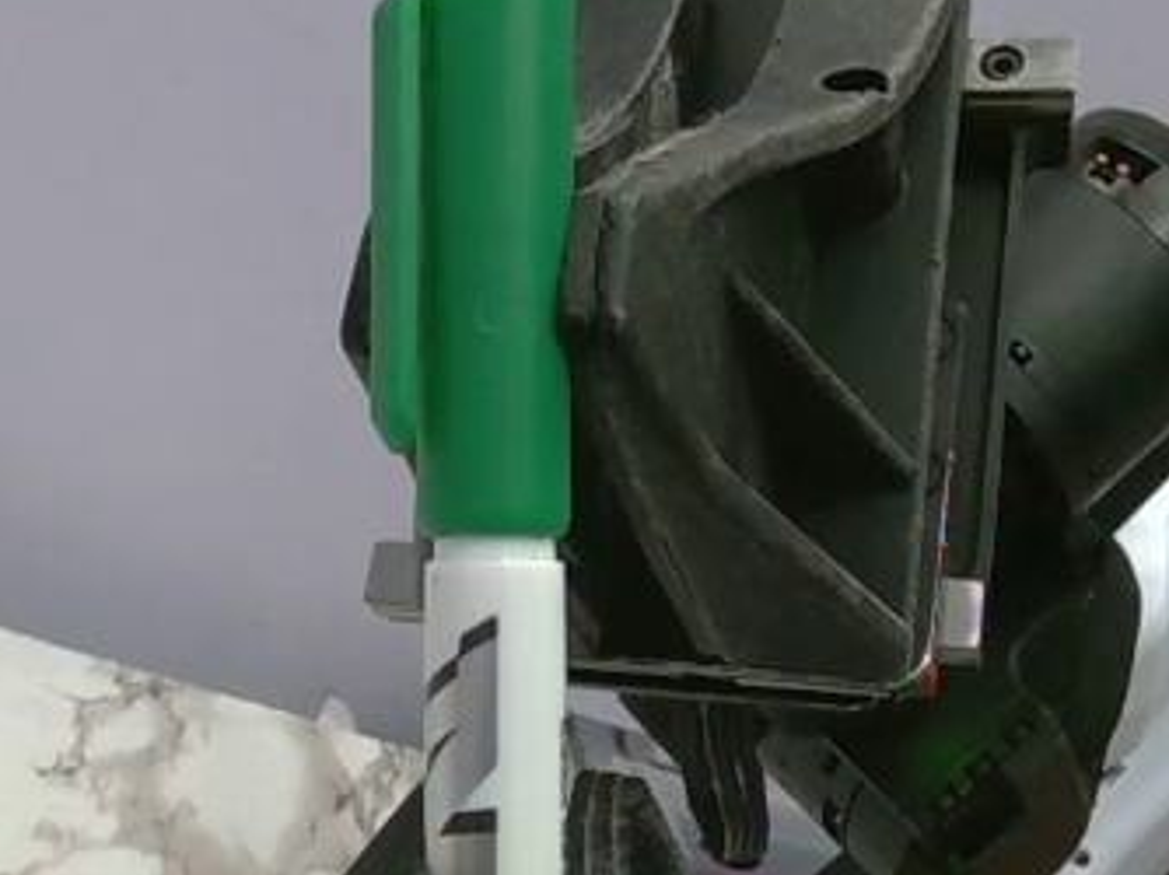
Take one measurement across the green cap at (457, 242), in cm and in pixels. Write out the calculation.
Real size ≈ 1.4 cm
Endpoints: (372, 241), (564, 244)
Size in pixels = √((564 - 372)² + (244 - 241)²) = 192 px
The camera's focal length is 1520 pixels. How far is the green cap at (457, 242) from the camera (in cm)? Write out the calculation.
Distance = focal length × real size / size in pixels = 1520 × 1.4 / 192 = 11.1 cm
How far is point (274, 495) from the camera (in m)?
0.672
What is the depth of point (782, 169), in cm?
15.5
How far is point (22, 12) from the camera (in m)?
0.556
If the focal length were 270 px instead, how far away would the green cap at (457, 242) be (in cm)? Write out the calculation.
Distance = focal length × real size / size in pixels = 270 × 1.4 / 192 = 2.0 cm
